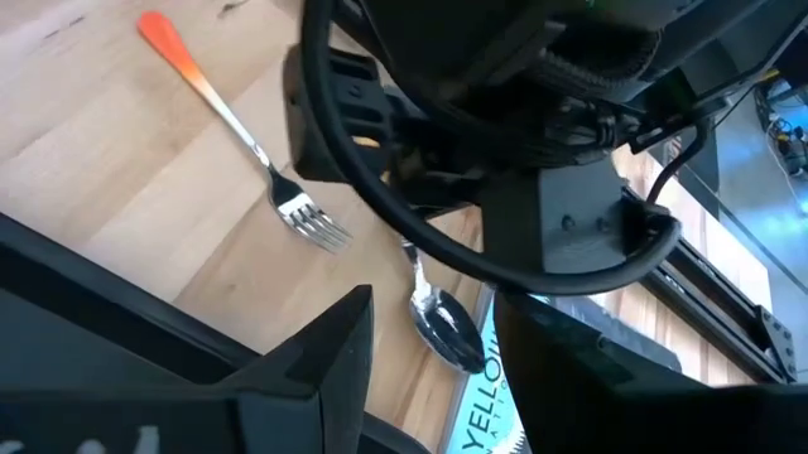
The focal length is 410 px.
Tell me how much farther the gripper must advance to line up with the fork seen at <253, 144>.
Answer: 14.6 centimeters
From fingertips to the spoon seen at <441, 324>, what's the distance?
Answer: 14.5 centimeters
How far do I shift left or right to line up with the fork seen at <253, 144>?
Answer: 9.8 centimeters to the left
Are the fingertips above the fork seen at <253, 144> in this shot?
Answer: no
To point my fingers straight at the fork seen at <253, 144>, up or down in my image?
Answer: up
